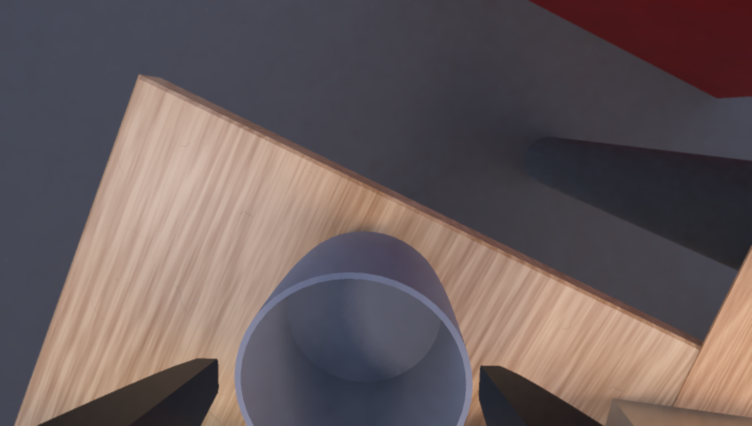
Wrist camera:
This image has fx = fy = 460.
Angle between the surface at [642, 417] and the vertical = 0 deg
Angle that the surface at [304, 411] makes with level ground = 89 deg
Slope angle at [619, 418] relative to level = 90 deg
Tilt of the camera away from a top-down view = 12 deg
